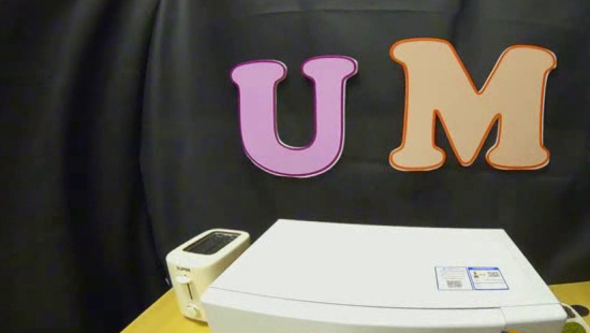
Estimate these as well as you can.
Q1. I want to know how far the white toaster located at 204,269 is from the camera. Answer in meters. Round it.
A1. About 0.64 m from the camera.

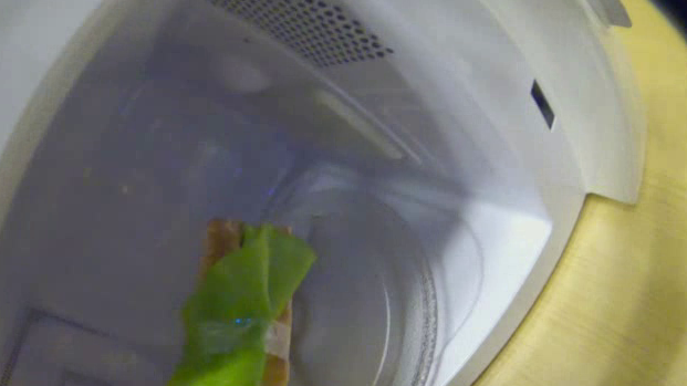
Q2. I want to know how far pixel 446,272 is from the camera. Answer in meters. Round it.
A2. About 0.17 m from the camera.

